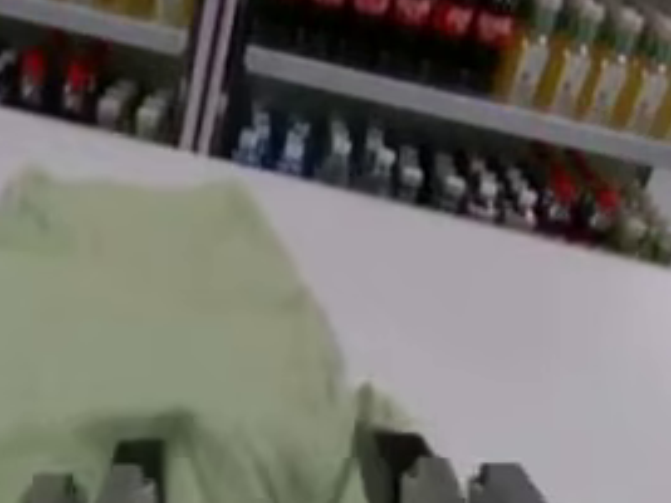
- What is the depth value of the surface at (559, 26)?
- 1457 millimetres.
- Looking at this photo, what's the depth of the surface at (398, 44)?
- 1463 millimetres.
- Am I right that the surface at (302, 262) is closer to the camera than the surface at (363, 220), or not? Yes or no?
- Yes.
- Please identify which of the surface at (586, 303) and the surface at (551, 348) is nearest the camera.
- The surface at (551, 348).
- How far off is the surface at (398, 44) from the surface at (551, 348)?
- 1030 millimetres.
